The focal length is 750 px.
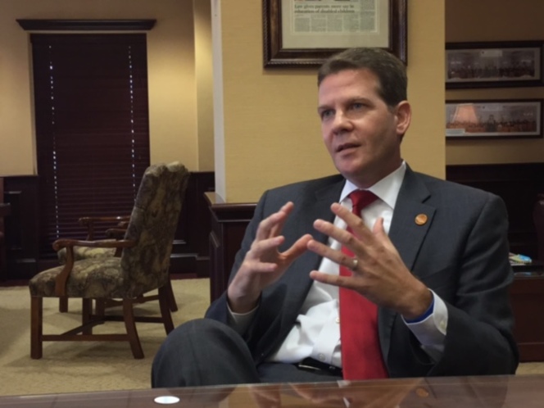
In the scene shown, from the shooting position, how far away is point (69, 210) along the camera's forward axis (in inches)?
282

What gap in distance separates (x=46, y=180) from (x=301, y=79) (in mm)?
4744

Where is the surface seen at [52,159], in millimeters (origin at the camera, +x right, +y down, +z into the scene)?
(-2089, -426, 7121)

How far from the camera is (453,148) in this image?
6.92 m

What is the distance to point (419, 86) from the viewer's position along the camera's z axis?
9.85ft

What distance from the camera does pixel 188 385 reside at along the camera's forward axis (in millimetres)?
1350

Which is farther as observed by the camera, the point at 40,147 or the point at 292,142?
the point at 40,147

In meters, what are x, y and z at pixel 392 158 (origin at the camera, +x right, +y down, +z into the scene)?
(0.29, -0.11, 1.83)

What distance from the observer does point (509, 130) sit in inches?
272

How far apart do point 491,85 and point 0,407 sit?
638 cm

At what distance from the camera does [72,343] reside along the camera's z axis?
15.6 feet

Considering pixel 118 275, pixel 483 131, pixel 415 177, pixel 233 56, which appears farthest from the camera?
pixel 483 131

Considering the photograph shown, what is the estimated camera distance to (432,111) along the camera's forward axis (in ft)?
9.87

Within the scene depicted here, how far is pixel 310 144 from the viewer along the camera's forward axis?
2971 mm

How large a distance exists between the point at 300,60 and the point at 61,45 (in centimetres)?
472

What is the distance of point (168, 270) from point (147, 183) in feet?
2.42

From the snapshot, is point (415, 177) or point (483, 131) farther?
point (483, 131)

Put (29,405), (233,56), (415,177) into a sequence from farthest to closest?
(233,56) > (415,177) > (29,405)

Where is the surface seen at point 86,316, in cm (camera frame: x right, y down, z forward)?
(-124, 75, 498)

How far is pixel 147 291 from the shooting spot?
14.7 feet

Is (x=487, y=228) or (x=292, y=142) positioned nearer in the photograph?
(x=487, y=228)

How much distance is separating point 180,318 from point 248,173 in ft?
8.42

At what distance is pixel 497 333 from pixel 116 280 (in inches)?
120
